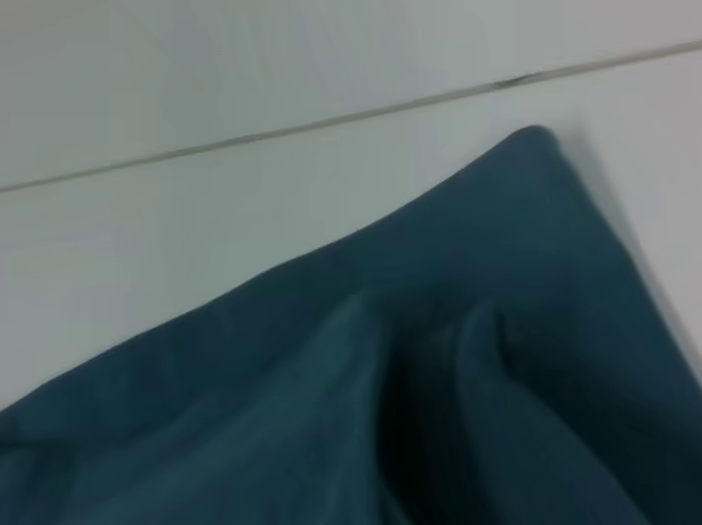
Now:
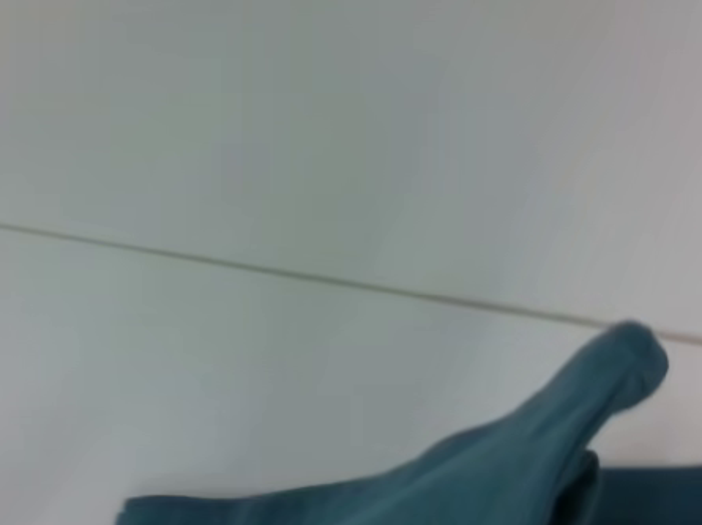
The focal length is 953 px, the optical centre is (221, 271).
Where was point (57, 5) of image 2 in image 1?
out of view
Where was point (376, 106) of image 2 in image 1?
[48, 9]
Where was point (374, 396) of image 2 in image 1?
[89, 288]
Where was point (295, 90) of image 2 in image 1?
out of view
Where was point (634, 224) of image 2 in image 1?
[274, 45]
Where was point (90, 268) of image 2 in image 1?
out of view
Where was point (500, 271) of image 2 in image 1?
[173, 132]
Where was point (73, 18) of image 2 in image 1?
out of view
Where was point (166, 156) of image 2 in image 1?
out of view
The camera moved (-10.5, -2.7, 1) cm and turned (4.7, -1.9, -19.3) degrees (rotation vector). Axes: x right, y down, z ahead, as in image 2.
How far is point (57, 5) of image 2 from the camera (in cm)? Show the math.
In image 1: out of view, so can't triangulate
Depth by eye ≈ 64.2 cm
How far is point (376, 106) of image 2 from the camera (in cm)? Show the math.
In image 1: (48, 9)
Lens distortion: small
With the camera's turn undone = (48, 9) rotated by (-4.7, 1.9, 19.3) degrees = (164, 55)
Disparity in x = 164 − 376 = -212 px
Pixels from centre = 164 − 221 = -57 px
Depth = (focal length × move right − pixels from centre × move ahead) / disparity = (953 × (-10.5) − (-57) × 1) / (-212) = (-10006.5 − (-57)) / (-212) = -9949.5 / (-212) = 46.9 cm
